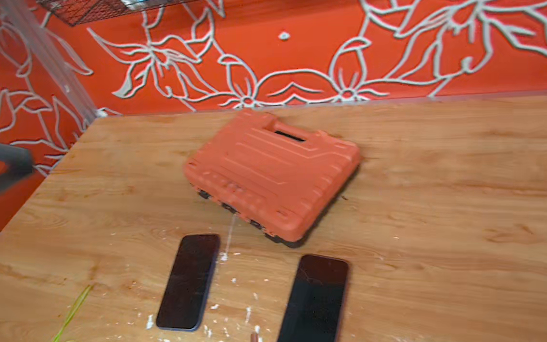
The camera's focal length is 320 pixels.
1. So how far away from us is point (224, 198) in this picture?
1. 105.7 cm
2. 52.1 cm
2.
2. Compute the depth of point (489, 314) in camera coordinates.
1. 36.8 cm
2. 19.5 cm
1.
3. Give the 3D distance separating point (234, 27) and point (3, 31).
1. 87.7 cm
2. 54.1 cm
2.
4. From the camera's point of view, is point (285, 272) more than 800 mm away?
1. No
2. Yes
1.
